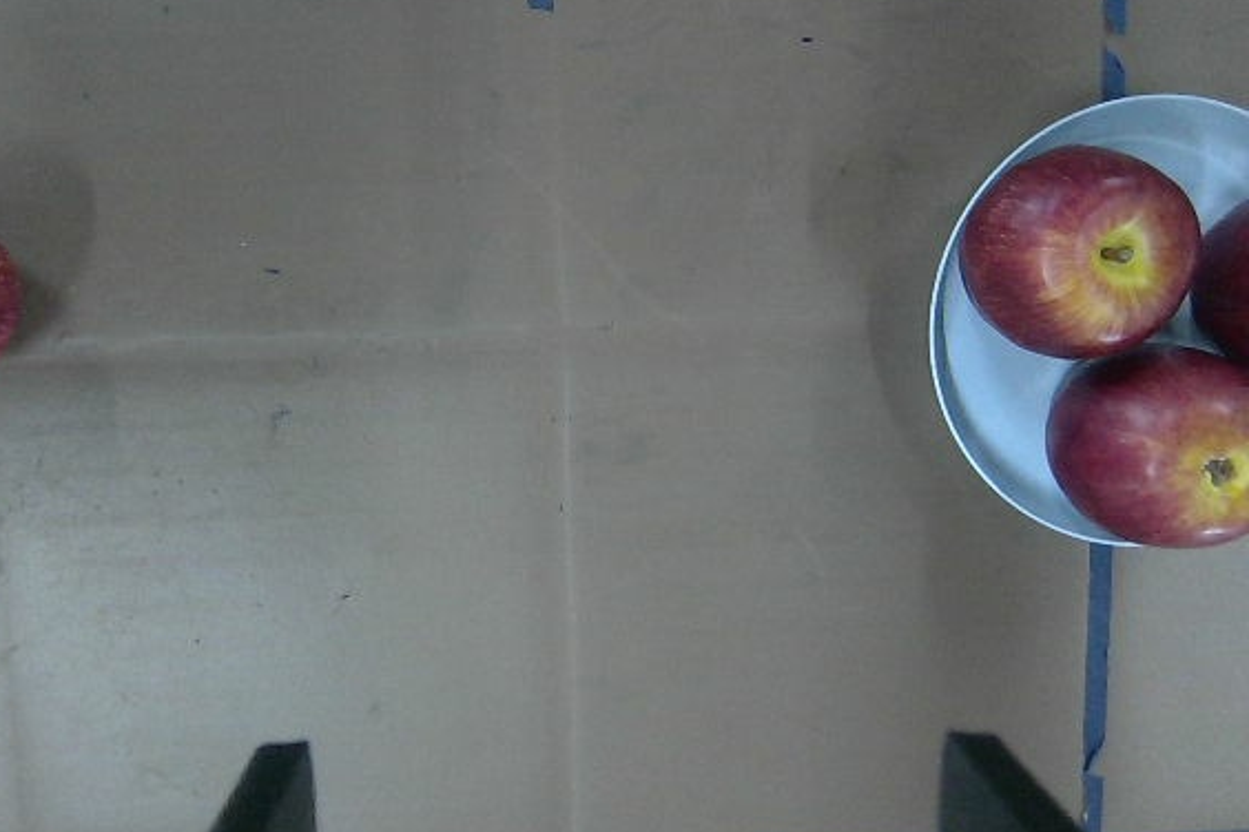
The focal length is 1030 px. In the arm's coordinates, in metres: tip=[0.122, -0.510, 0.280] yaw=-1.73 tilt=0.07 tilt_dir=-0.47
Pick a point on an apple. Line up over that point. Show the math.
Apple: pixel (1079, 246)
Spot straight below the gripper: (566, 504)
Error right in the image ≈ 0.180 m
Error up in the image ≈ 0.098 m
Image right, in the arm's axes = (cos(yaw), sin(yaw)) = (cos(-1.73), sin(-1.73)) = (-0.159, -0.987)
Image up, in the arm's axes = (-sin(yaw), cos(yaw)) = (0.987, -0.159)
Move = error right * image right + error up * image up = 0.180 * (-0.159, -0.987) + 0.098 * (0.987, -0.159) = (0.068, -0.193) m
New position = tip + move = (0.122, -0.510) + (0.068, -0.193) = (0.190, -0.703) m
Length of the move = sqrt(0.068^2 + (-0.193)^2) = 0.205 m
Already lined up (within 0.02 m)? 0.205 >= 0.02, so no
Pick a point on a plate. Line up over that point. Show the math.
Plate: pixel (995, 386)
Spot straight below the gripper: (566, 504)
Error right in the image ≈ 0.179 m
Error up in the image ≈ 0.047 m
Image right, in the arm's axes = (cos(yaw), sin(yaw)) = (cos(-1.73), sin(-1.73)) = (-0.159, -0.987)
Image up, in the arm's axes = (-sin(yaw), cos(yaw)) = (0.987, -0.159)
Move = error right * image right + error up * image up = 0.179 * (-0.159, -0.987) + 0.047 * (0.987, -0.159) = (0.018, -0.184) m
New position = tip + move = (0.122, -0.510) + (0.018, -0.184) = (0.140, -0.694) m
Length of the move = sqrt(0.018^2 + (-0.184)^2) = 0.185 m
Already lined up (within 0.02 m)? 0.185 >= 0.02, so no
